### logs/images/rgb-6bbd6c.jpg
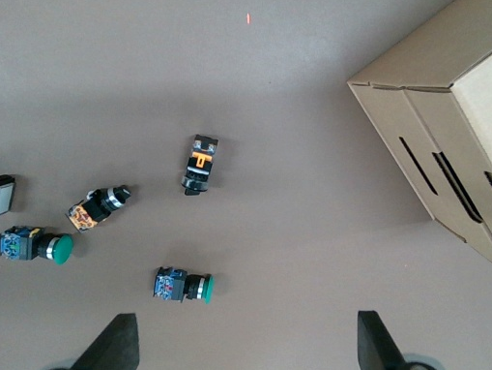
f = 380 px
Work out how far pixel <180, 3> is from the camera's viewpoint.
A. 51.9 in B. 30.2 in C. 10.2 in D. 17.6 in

D.

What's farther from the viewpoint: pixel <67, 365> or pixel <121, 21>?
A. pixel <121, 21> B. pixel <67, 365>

B.

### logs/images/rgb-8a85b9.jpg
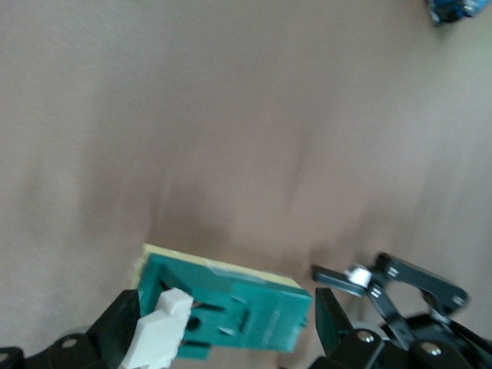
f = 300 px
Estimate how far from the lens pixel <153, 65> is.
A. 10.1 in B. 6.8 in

B.

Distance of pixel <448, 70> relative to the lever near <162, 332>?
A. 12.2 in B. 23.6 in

A.

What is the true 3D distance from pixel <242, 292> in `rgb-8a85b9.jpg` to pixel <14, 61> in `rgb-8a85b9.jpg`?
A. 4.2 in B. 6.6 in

B.

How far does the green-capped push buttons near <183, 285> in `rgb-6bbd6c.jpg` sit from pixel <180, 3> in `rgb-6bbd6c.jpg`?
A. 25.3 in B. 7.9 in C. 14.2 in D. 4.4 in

C.

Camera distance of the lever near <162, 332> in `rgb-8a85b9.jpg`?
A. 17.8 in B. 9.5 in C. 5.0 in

C.

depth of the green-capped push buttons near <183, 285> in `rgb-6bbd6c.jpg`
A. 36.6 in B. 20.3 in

B.

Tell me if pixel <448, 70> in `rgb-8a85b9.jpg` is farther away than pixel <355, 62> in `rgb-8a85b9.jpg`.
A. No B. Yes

B.

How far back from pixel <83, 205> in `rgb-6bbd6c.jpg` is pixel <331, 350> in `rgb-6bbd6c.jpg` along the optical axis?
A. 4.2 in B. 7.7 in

A.

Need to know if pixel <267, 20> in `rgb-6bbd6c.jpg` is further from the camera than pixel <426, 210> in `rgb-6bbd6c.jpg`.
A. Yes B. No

B.

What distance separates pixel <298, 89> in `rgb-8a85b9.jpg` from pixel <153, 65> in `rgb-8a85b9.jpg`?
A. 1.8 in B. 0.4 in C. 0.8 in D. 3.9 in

D.

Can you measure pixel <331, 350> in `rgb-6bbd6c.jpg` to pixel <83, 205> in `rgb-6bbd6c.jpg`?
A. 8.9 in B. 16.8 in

B.

